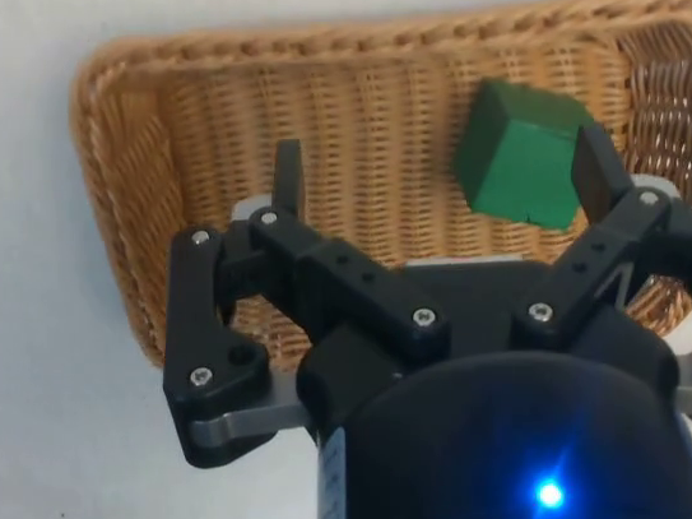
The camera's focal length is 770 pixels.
the wicker basket at 303,40 distance from lens	318 mm
the spot at pixel 1,417 vs the green block at 516,174 farther	The spot at pixel 1,417
the spot at pixel 219,506 depth	591 mm
the spot at pixel 581,216 depth value	440 mm
the spot at pixel 126,156 distance from lens	355 mm
